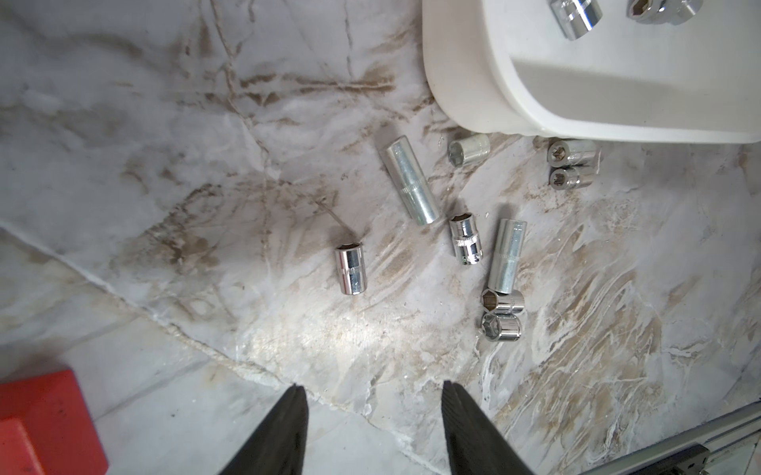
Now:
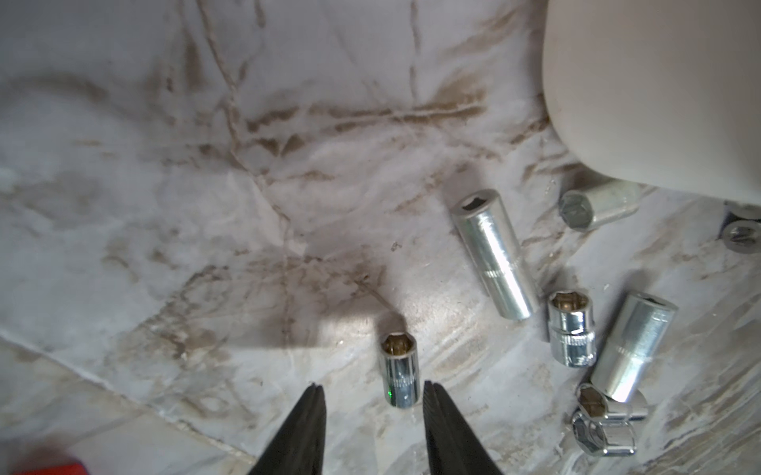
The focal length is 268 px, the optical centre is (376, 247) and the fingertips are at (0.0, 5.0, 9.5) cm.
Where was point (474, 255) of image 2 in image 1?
[395, 179]
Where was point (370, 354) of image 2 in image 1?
[329, 263]
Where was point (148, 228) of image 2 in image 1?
[161, 151]
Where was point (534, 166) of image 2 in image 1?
[429, 127]
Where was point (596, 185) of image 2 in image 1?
[465, 137]
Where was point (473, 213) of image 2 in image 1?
[391, 147]
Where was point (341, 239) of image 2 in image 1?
[306, 169]
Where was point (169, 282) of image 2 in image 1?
[173, 196]
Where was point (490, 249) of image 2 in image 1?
[402, 170]
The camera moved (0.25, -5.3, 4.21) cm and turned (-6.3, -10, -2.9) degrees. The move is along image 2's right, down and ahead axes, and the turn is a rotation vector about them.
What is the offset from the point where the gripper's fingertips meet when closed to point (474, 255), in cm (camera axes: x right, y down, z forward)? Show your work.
Same point in image 1: (395, 179)
Lens distortion: small
With the camera's turn undone = (395, 179) rotated by (6.3, 10, 2.9) degrees = (449, 146)
Shift in y = 146 - 255 = -109 px
Pixels from centre = 146 - 247 = -101 px
Depth = (focal length * move down - pixels from centre * move ahead) / shift = (268 * (-5.3) - (-101) * 4.21) / (-109) = (-1420.4 - (-425.21)) / (-109) = -995.19 / (-109) = 9.1 cm
Right of the camera = (x - centre x) * depth / focal length = (474 - 376) * 9.1 / 268 = 3.3 cm
Down from the camera = (y - centre y) * depth / focal length = (255 - 247) * 9.1 / 268 = 0.3 cm
From the fingertips = (right, down, depth) - fingertips = (3.3, 0.3, 9.1) - (0.0, 5.0, 9.5) = (3.3, -4.7, -0.4) cm
Is that point where the fingertips would close? no
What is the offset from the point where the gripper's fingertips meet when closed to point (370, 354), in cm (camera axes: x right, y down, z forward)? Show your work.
Same point in image 1: (329, 263)
Lens distortion: small
With the camera's turn undone = (329, 263) rotated by (6.3, 10, 2.9) degrees = (376, 232)
Shift in y = 232 - 354 = -122 px
Pixels from centre = 232 - 247 = -15 px
Depth = (focal length * move down - pixels from centre * move ahead) / shift = (268 * (-5.3) - (-15) * 4.21) / (-122) = (-1420.4 - (-63.15)) / (-122) = -1357.25 / (-122) = 11.1 cm
Right of the camera ≈ -0.2 cm
Down from the camera ≈ 4.2 cm
From the fingertips = (right, down, depth) - fingertips = (-0.2, 4.2, 11.1) - (0.0, 5.0, 9.5) = (-0.2, -0.8, 1.6) cm
Is that point where the fingertips would close? no
